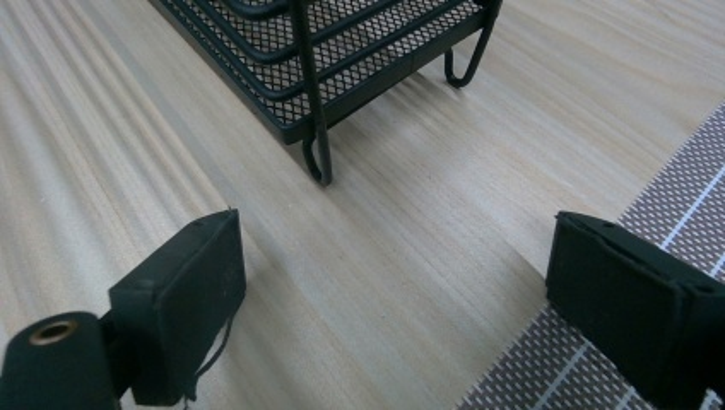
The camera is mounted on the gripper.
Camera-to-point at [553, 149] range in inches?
4.8
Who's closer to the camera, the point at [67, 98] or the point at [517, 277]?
point at [517, 277]
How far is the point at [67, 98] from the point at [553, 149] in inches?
6.8
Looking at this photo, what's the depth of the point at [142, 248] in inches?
4.2
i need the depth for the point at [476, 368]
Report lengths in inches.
3.6
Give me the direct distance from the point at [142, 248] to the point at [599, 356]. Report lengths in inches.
4.9
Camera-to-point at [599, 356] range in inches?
3.6
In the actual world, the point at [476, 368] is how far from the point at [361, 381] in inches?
1.1
